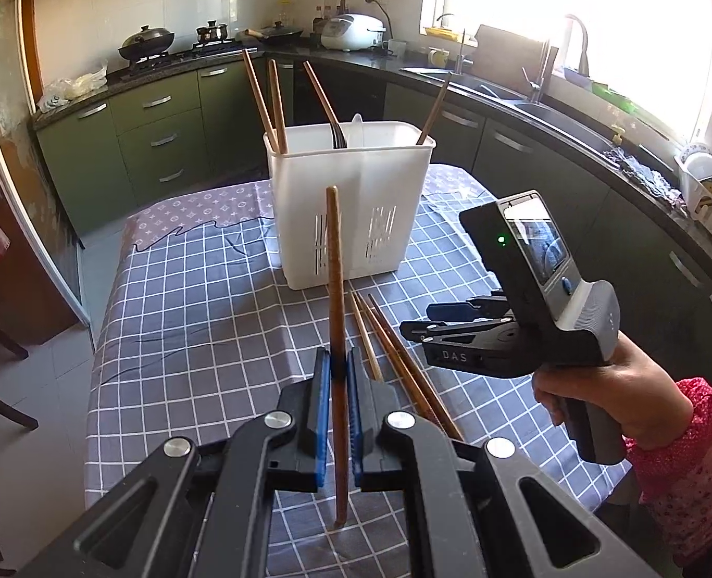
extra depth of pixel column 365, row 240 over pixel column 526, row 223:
0.139 m.
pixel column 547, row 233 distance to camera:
0.192 m.
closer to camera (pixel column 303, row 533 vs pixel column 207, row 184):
Pixel column 303, row 533.
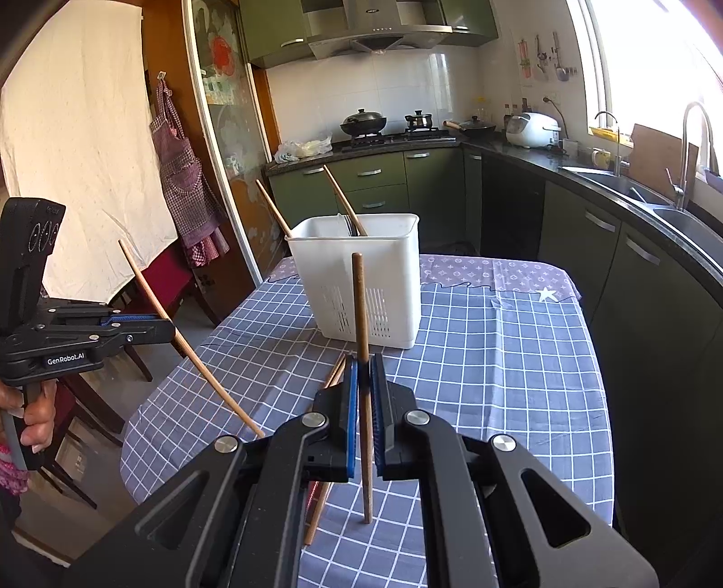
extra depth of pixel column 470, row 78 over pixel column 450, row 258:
1.102 m.
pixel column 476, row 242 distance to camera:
1.754 m.
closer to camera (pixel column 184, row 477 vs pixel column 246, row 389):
Pixel column 184, row 477.
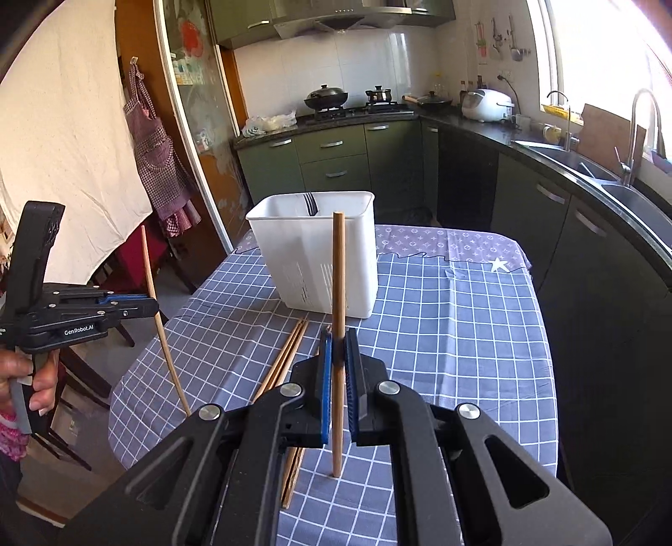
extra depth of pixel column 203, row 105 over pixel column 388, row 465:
0.920 m.
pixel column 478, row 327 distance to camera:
0.302 m.
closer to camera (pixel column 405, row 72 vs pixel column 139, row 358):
Pixel column 139, row 358.
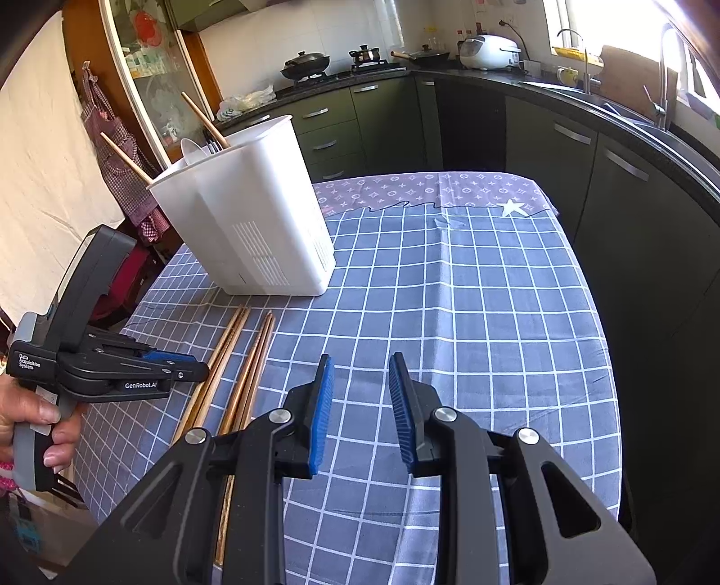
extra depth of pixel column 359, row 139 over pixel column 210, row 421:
1.336 m.
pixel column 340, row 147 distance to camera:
1.562 m.
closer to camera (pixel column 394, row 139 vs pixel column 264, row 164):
Pixel column 264, row 164.
